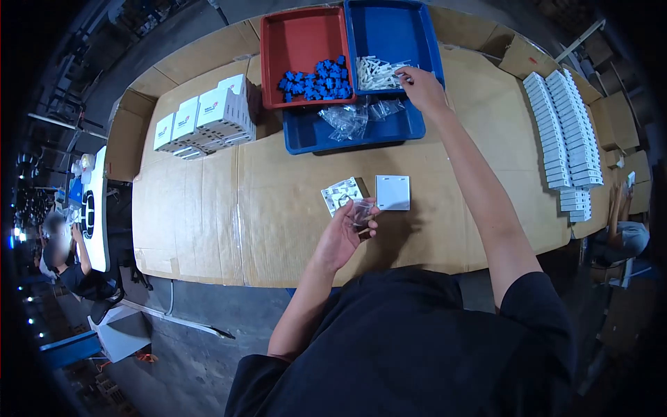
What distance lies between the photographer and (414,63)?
1.459 feet

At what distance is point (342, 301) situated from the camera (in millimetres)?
392

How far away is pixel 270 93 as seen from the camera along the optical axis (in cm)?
47.3

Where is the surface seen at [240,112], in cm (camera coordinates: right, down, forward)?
(-24.4, -25.1, 44.5)

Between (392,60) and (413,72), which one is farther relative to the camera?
(392,60)

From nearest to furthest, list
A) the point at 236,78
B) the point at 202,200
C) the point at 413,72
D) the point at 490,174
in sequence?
the point at 490,174 → the point at 413,72 → the point at 236,78 → the point at 202,200

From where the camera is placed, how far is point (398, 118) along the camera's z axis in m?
0.523

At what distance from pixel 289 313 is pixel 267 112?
53.1 cm

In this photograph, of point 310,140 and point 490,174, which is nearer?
point 490,174

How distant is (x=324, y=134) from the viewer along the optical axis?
529 millimetres

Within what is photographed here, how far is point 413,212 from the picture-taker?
0.517 metres

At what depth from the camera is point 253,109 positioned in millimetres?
525

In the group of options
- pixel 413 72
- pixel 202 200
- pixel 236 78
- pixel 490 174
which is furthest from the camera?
pixel 202 200

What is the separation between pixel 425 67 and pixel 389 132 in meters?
0.222

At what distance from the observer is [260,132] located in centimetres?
55.0

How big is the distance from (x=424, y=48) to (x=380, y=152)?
0.344 m

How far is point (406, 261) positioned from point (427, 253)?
5.8cm

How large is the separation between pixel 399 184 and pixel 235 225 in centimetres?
45.3

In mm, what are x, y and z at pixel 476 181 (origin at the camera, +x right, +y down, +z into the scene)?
(260, -62, 342)

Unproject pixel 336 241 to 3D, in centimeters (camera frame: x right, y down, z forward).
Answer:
(-0.6, 5.3, 41.3)

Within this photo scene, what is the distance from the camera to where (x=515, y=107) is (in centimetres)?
48.5

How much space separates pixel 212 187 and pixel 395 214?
0.523 metres
